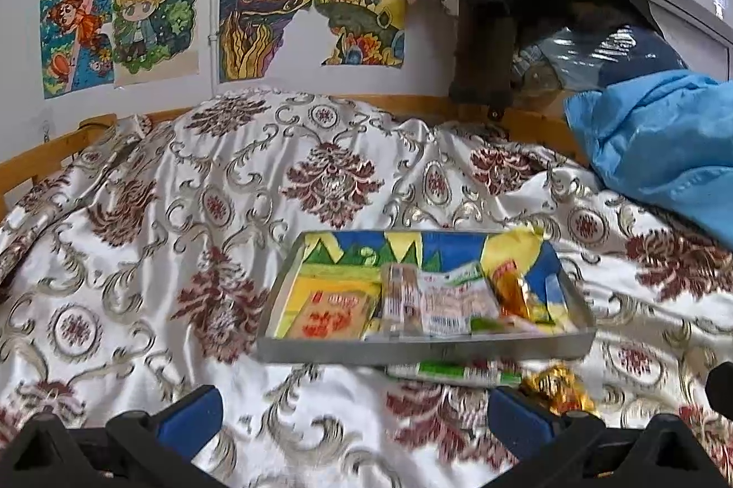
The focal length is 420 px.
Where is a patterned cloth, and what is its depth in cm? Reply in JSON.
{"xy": [120, 290], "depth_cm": 46.4}
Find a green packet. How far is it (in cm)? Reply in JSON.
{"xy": [480, 376], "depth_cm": 38.4}
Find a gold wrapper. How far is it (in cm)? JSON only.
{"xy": [555, 386], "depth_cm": 35.0}
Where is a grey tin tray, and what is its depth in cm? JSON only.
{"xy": [524, 346], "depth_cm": 38.9}
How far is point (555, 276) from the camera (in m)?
0.49
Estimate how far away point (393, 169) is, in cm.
71.0
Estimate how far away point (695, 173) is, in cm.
42.4
